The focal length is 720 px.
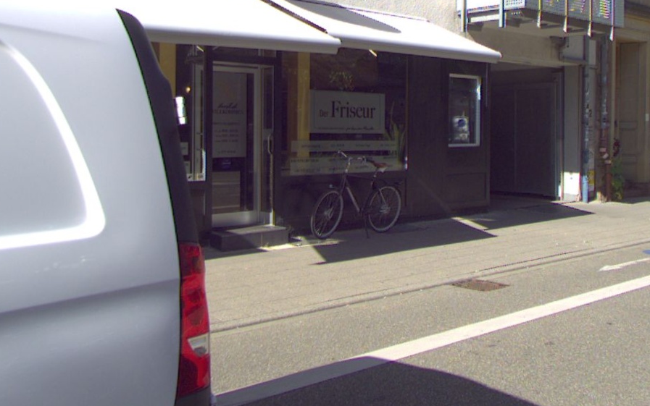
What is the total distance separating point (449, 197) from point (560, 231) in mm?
1868

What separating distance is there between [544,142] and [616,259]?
680 cm

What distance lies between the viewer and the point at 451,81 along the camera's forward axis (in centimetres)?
1195

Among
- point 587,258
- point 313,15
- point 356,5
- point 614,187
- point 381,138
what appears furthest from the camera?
point 614,187

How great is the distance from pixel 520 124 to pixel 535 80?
998 mm

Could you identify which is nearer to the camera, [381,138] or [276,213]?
[276,213]

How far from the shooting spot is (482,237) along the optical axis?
412 inches

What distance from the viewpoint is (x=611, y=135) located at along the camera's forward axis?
15.7 meters

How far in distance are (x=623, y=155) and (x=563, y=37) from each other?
123 inches

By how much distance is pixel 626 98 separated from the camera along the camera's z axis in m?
17.2

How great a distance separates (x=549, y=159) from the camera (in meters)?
15.6

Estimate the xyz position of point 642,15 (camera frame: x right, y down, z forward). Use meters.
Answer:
(7.19, -4.09, 16.15)

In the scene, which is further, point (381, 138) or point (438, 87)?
point (438, 87)

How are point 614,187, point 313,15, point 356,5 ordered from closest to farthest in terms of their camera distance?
point 313,15 → point 356,5 → point 614,187

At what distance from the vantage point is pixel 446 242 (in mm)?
9907

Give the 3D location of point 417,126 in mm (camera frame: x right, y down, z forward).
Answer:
(1489, -1181, 11469)

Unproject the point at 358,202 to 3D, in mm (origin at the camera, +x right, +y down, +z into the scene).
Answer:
(487, -22, 10225)

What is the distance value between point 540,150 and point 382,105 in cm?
617

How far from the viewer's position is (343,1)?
33.0 feet

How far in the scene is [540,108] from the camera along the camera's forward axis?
51.3 feet

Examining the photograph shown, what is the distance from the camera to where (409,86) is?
1132cm

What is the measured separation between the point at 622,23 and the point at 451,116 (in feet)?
13.4
